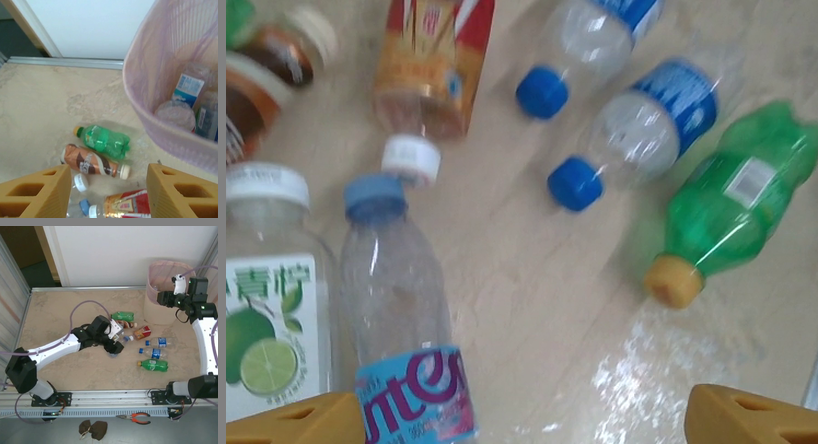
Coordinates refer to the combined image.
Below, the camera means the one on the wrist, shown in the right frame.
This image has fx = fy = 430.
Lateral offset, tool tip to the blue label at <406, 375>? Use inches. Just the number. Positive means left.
1.7

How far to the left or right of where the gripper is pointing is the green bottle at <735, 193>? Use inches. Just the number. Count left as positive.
-4.8

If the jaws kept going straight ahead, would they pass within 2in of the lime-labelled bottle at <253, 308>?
no

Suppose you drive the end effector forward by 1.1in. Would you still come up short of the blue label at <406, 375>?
yes

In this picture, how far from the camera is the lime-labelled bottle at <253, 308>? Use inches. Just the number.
7.3

